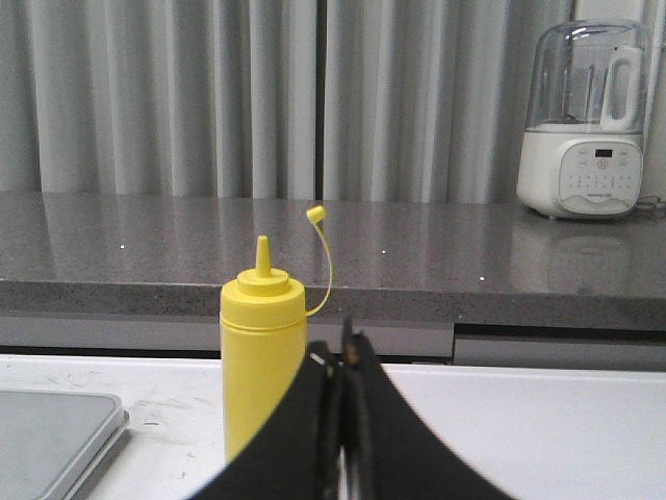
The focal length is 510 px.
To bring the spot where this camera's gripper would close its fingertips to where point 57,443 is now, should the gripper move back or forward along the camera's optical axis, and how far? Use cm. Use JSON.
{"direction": "forward", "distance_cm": 28.2}

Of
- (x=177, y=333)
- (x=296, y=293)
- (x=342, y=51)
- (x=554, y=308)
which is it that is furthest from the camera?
(x=342, y=51)

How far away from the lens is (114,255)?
710mm

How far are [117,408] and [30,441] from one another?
6.8cm

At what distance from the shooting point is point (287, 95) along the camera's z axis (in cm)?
117.3

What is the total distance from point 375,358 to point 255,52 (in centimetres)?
113.3

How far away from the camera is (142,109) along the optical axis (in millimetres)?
1197

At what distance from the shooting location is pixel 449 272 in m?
0.651

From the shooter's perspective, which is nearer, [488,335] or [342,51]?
[488,335]

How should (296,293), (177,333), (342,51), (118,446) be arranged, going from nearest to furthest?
(296,293) → (118,446) → (177,333) → (342,51)

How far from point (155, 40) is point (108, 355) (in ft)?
2.645

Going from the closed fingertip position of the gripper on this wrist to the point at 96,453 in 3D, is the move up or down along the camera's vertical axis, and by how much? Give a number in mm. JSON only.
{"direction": "down", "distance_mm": 141}

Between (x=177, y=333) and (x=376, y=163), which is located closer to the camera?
(x=177, y=333)

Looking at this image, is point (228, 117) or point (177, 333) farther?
point (228, 117)

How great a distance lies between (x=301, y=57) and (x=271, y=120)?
0.499 feet

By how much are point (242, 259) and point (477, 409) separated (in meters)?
0.351

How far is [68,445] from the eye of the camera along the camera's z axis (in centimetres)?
39.8

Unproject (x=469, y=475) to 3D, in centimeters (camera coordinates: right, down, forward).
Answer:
(1.8, 3.0, 6.5)

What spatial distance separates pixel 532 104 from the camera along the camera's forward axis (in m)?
1.041

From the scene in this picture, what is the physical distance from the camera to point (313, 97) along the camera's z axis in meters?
1.151

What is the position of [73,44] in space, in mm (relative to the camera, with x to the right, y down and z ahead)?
(-580, -437, 1168)

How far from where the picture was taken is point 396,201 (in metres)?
1.193

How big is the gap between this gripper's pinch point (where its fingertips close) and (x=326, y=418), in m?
0.036

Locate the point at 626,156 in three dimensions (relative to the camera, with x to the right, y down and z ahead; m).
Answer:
(0.529, -0.144, 0.921)

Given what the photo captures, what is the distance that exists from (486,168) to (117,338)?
2.791 feet

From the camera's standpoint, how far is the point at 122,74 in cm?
115.4

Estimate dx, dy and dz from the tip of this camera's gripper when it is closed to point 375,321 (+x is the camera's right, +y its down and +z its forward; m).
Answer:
(0.051, 0.068, 0.495)
